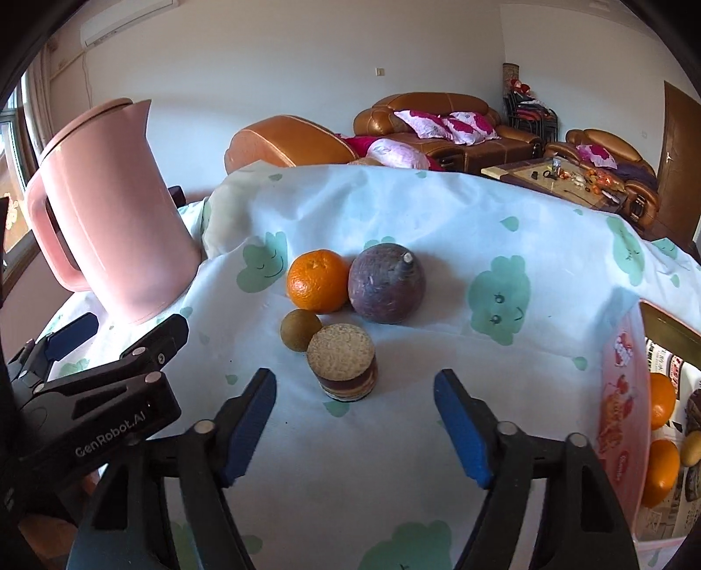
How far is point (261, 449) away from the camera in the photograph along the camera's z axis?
124 millimetres

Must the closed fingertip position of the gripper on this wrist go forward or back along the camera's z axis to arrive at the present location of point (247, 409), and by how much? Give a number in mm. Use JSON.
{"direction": "back", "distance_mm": 48}

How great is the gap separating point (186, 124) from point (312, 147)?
1397 mm

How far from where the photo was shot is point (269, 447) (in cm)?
12.5

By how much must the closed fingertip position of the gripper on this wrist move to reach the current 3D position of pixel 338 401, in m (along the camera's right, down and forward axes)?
(-0.010, 0.019, 0.013)

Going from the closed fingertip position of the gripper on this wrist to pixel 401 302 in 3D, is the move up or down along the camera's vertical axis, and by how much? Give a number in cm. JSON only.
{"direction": "up", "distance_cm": 3.7}

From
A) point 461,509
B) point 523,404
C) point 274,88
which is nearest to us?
point 461,509

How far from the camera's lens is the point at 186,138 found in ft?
4.82

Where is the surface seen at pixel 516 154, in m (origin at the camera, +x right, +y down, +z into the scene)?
(1.698, -1.533, 2.112)

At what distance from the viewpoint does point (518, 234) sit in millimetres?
160

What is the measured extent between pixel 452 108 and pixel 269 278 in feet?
10.04

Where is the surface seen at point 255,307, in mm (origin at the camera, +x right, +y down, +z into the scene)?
(-75, 4, 197)

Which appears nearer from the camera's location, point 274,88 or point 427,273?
point 427,273

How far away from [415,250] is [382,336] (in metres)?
0.07

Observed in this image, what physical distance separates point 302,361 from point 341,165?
17.8cm

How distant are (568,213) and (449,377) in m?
0.16

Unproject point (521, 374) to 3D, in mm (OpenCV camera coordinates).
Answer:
(101, 43, 135)

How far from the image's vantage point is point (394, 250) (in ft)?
0.52

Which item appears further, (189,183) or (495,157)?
(495,157)

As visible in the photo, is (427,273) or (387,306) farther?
(427,273)

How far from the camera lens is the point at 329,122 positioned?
202.8 centimetres

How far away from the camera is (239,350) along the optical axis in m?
0.17

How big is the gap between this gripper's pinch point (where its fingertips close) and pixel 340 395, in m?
0.01

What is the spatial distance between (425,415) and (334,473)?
0.06 m

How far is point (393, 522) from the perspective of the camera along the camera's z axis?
0.299 feet

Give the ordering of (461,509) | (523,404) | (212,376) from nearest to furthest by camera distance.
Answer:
(461,509)
(523,404)
(212,376)

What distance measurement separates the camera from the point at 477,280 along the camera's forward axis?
0.17m
